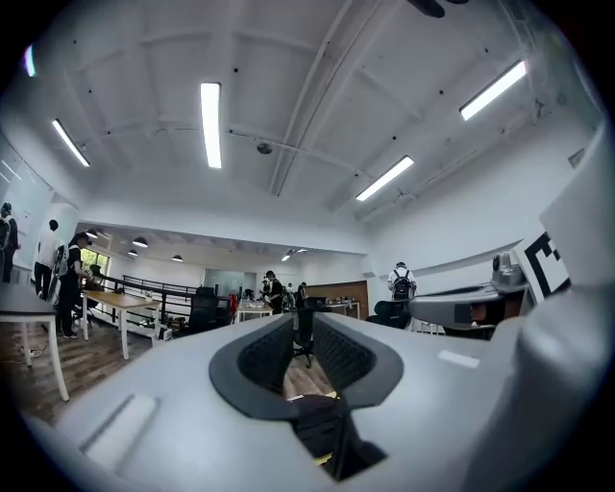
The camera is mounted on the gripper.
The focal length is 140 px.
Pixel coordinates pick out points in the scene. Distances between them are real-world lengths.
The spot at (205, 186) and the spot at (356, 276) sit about 5.25 m from each other.
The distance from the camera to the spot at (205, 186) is 2.86 m.
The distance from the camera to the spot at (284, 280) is 5.44 m.
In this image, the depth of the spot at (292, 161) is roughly 2.58 m.
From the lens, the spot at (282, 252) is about 5.66 m away.
